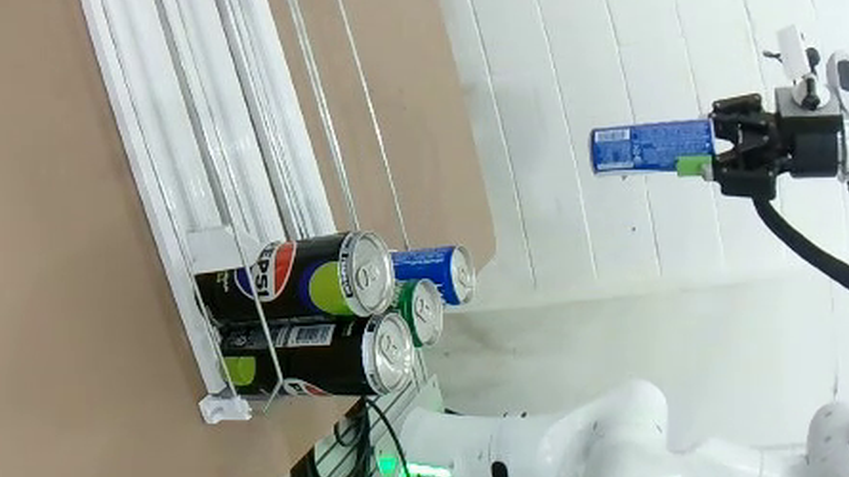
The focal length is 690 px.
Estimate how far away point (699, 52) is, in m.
1.611
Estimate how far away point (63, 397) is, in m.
0.404
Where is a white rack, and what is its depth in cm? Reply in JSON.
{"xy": [197, 73], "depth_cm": 51.8}
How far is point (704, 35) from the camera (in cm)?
158.6
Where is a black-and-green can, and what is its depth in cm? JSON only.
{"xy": [336, 273], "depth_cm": 41.9}
